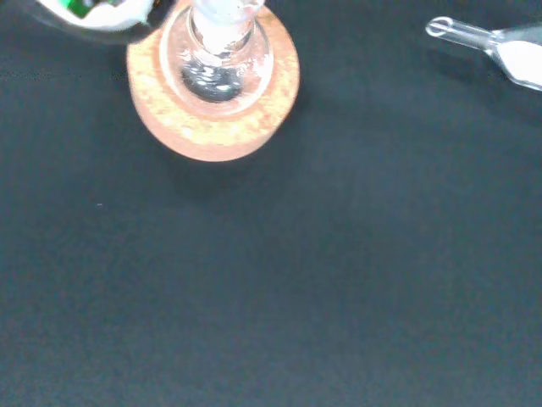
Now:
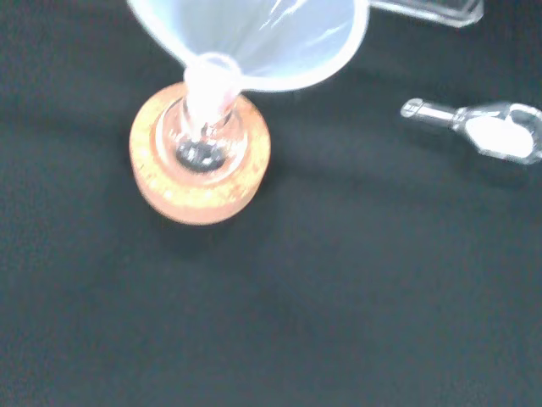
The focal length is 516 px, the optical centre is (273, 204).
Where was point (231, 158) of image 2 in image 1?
[255, 82]
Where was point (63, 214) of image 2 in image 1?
[50, 147]
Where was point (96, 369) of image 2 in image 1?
[96, 330]
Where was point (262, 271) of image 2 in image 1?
[286, 220]
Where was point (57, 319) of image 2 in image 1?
[48, 272]
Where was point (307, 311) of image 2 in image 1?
[336, 266]
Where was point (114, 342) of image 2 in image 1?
[117, 299]
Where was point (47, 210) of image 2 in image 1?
[29, 142]
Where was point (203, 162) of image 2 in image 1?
[222, 89]
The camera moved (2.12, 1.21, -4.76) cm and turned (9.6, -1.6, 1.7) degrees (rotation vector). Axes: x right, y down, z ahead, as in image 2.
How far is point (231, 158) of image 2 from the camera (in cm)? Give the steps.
In image 1: (255, 82)
Lens distortion: small
With the camera's turn undone = (255, 82) rotated by (-9.6, 1.6, -1.7) degrees = (267, 171)
Parallax in x = 267 − 231 = 36 px
Pixels from centre = 267 − 273 = -6 px
Depth = (focal length × move right − pixels from centre × move ahead) ÷ parallax = (516 × 2.12 − (-6) × (-4.76)) ÷ 36 = (1093.92 − 28.56) ÷ 36 = 1065.36 ÷ 36 = 29.6 cm
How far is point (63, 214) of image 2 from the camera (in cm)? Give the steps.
In image 1: (50, 147)
Lens distortion: small
With the camera's turn undone = (50, 147) rotated by (-9.6, 1.6, -1.7) degrees = (67, 240)
Parallax in y = 240 − 214 = 26 px
Pixels from centre = 240 − 204 = 36 px
Depth = (focal length × move down − pixels from centre × move ahead) ÷ parallax = (516 × 1.21 − 36 × (-4.76)) ÷ 26 = (624.36 − (-171.36)) ÷ 26 = 795.72 ÷ 26 = 30.6 cm
